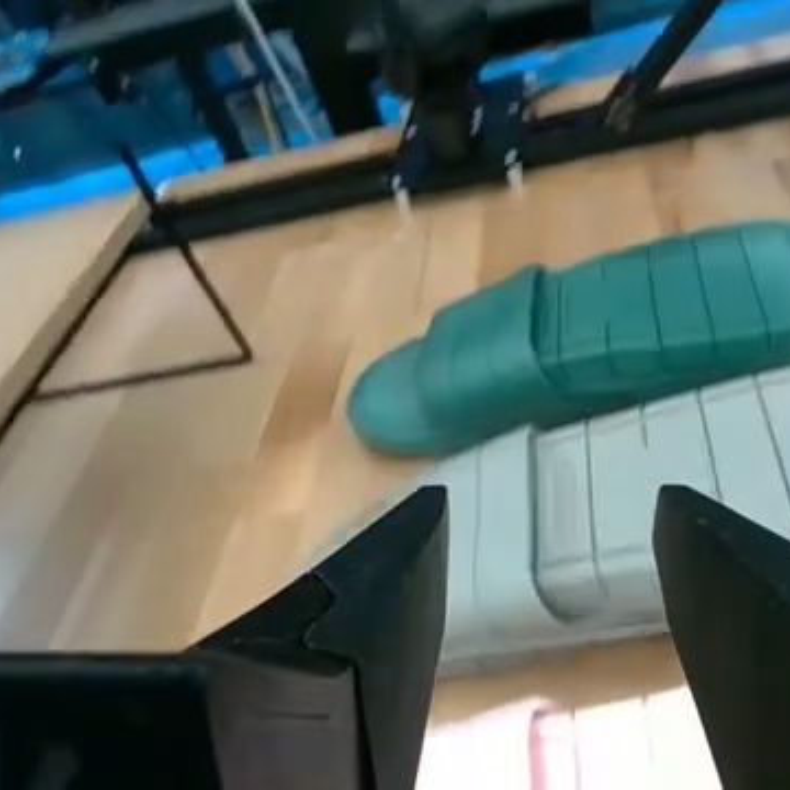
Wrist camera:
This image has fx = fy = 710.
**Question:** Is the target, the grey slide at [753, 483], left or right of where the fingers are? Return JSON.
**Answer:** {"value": "right"}

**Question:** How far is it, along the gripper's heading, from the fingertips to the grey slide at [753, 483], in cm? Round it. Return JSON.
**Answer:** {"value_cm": 16}

